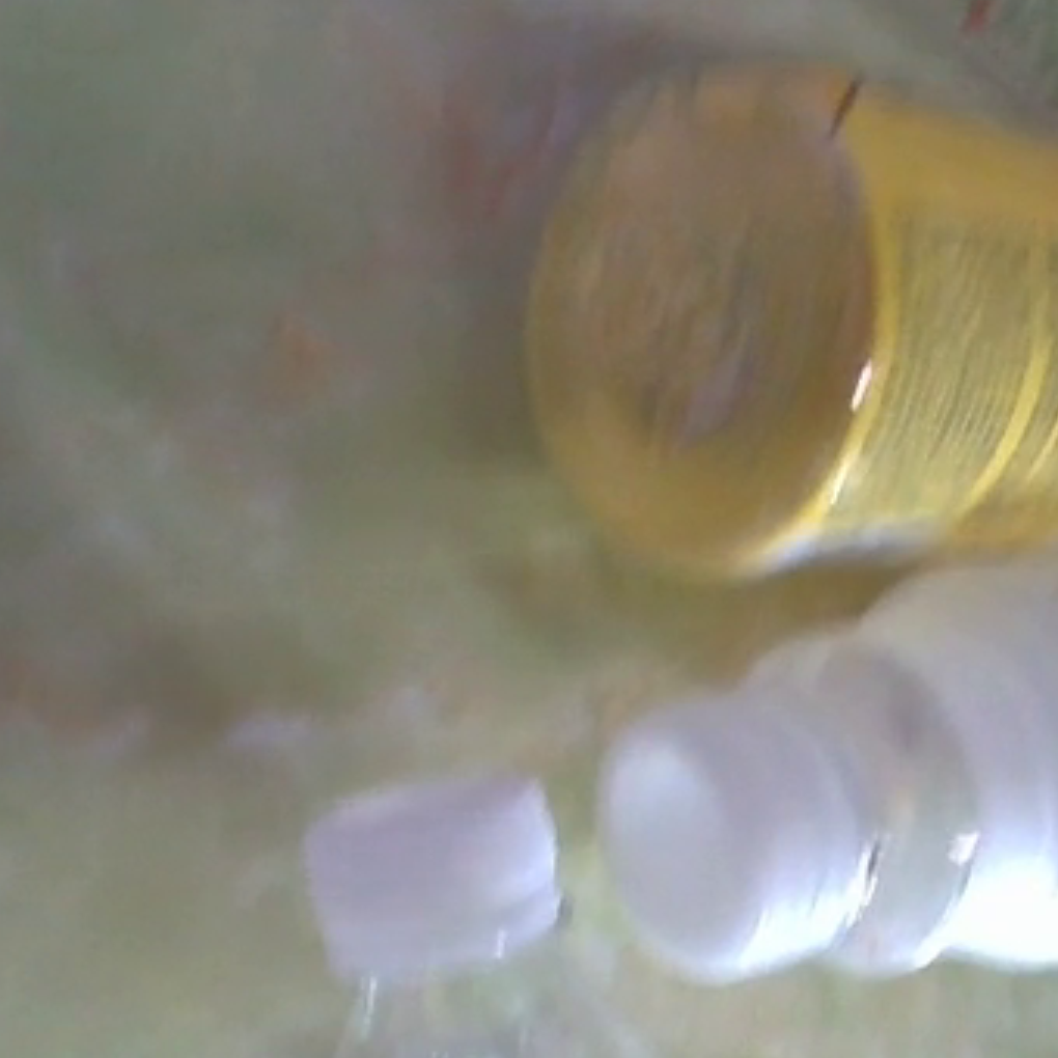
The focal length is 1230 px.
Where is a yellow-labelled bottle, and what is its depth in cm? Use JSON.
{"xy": [841, 322], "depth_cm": 14.1}
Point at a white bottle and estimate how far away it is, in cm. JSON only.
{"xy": [1028, 763], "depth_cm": 17.1}
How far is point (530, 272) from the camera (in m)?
0.209
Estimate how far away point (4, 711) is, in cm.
16.6
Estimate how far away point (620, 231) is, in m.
0.171
